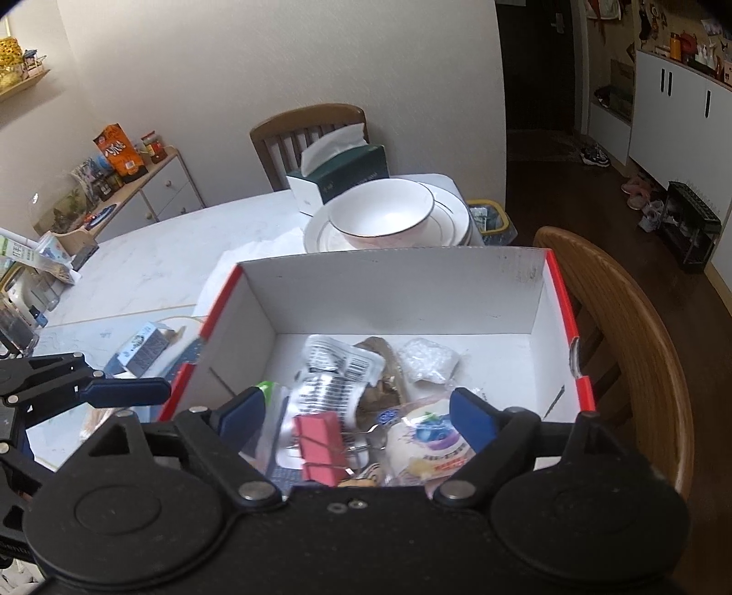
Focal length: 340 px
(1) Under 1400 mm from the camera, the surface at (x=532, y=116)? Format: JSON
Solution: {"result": false}
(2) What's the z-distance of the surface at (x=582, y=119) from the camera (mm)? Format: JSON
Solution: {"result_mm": 2047}
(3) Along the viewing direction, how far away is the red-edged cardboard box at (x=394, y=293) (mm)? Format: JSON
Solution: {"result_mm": 305}
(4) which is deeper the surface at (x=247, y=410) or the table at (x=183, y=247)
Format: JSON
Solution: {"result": "table at (x=183, y=247)"}
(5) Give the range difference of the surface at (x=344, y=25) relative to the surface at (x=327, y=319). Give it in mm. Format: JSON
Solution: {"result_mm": 473}
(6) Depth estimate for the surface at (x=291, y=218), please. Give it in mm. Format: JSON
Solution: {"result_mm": 556}
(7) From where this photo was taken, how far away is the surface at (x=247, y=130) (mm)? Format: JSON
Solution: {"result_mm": 1128}
